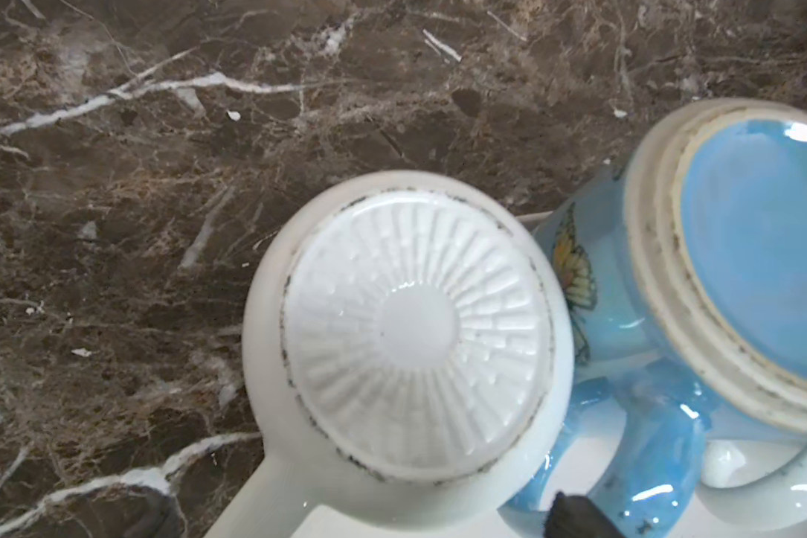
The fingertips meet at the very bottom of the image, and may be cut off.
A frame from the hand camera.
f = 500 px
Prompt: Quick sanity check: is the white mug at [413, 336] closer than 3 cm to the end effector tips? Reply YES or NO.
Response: NO

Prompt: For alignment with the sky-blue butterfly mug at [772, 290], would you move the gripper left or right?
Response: Right

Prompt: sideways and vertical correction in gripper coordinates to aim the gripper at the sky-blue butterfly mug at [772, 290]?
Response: Right: 9.6 cm and up: 2.6 cm

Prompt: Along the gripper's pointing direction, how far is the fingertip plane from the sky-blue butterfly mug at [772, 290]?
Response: ~3.7 cm

